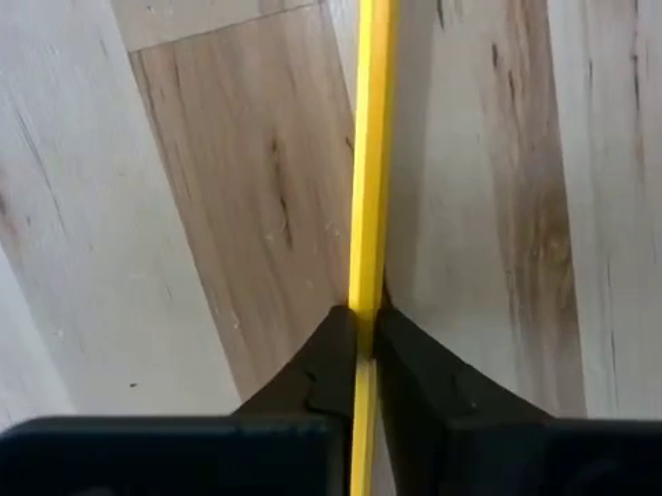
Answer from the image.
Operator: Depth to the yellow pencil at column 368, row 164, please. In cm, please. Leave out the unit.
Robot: 9.7
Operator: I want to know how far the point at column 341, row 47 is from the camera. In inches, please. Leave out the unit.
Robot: 3.7
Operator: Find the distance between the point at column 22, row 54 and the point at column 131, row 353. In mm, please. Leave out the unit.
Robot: 72
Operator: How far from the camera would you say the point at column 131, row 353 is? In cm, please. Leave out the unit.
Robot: 11.2
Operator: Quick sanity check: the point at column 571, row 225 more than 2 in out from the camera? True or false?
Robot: True.
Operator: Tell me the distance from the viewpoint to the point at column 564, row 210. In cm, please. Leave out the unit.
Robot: 10.2
